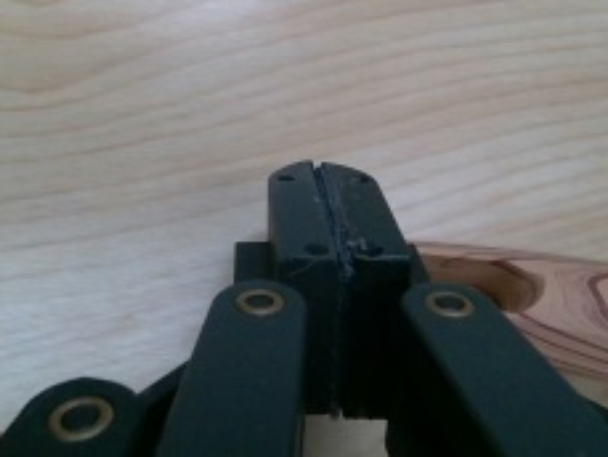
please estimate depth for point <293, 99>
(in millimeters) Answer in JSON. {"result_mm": 131}
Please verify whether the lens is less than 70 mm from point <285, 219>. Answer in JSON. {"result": false}
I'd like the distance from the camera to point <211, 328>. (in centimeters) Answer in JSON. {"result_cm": 6.8}
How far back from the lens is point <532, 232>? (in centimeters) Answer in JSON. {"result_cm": 13.0}
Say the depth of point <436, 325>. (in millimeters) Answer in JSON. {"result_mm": 70}
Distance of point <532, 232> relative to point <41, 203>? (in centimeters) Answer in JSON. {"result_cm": 10.2}
